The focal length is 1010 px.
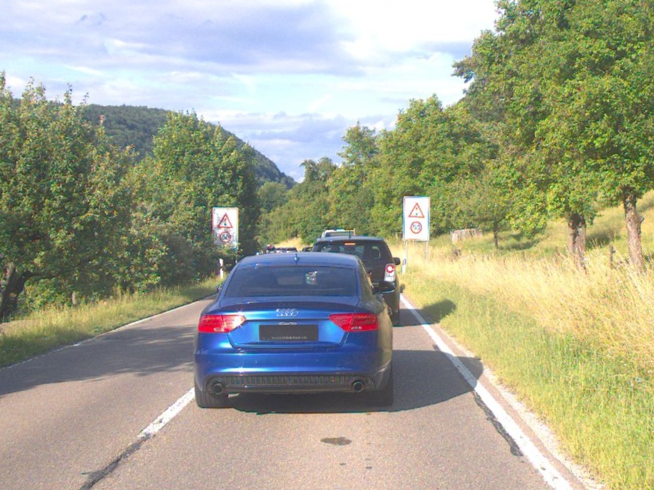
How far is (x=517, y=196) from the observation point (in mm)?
26211

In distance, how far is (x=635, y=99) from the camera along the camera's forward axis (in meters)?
20.6

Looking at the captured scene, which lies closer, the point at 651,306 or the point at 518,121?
the point at 651,306

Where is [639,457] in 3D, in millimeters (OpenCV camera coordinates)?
(2045, 1330, 6533)

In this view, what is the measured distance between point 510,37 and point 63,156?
12.1 metres

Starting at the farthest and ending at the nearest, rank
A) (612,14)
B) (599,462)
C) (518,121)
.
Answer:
(518,121)
(612,14)
(599,462)

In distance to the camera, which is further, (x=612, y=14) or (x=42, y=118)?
(x=42, y=118)

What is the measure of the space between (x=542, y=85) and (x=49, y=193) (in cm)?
1348

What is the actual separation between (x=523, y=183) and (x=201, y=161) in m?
32.5

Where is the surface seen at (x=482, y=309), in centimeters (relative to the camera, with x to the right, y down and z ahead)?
(297, 118, 1921)

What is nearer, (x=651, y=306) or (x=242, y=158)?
(x=651, y=306)

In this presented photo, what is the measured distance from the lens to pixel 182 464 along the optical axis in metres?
7.21

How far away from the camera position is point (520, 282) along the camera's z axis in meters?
19.5

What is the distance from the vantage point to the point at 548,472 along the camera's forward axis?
6.57 m

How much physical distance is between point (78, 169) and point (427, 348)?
51.4ft

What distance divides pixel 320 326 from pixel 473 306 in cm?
1220

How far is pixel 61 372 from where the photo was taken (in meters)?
12.9

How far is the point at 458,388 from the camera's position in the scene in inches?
409

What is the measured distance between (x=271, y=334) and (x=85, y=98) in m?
19.6

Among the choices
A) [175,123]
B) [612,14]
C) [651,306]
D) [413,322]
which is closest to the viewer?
[651,306]

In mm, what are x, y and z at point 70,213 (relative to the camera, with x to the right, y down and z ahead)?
(-6610, -766, 26664)

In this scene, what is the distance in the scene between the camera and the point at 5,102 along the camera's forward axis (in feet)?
89.1

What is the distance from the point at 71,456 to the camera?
757 centimetres
